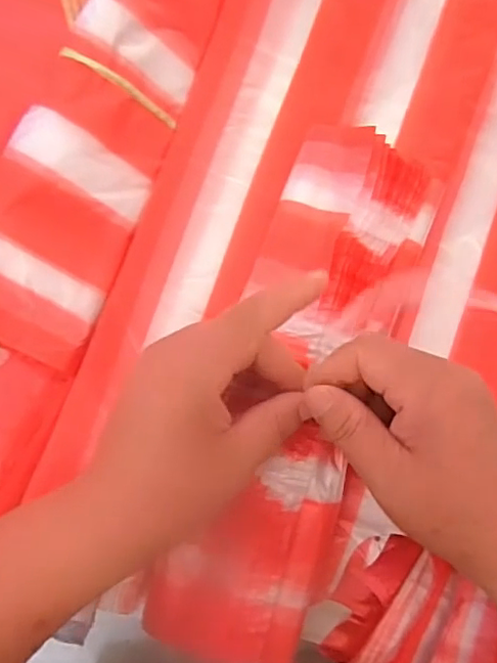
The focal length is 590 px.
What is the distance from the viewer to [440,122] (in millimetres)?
370

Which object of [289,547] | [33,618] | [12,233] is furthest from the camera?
[12,233]

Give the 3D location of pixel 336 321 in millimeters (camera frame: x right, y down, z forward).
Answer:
(50, -4, 322)

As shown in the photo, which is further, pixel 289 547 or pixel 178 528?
pixel 289 547

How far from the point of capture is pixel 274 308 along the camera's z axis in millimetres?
264

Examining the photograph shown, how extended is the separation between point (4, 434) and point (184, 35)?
258mm

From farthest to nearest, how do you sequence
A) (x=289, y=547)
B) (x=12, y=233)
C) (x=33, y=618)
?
(x=12, y=233)
(x=289, y=547)
(x=33, y=618)

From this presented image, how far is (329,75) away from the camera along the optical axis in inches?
14.68

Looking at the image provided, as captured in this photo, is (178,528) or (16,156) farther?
(16,156)

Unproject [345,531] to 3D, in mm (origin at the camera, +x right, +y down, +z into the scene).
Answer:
(57, 119, 332)

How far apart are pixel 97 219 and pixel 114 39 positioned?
0.098 metres

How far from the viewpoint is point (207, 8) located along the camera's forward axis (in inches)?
14.83

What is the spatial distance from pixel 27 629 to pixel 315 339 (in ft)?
0.638

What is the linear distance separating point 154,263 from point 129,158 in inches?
2.39

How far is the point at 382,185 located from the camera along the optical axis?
0.318 m

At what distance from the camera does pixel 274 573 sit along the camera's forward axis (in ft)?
1.017

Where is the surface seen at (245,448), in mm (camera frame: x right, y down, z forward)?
(0, 55, 266)

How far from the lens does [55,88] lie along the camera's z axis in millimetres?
351

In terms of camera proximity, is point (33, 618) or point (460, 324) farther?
point (460, 324)

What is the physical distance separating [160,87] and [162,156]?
38 millimetres

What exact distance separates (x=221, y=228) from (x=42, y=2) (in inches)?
6.45

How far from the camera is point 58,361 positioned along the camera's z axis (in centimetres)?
34.2

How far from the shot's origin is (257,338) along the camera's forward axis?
25.9cm
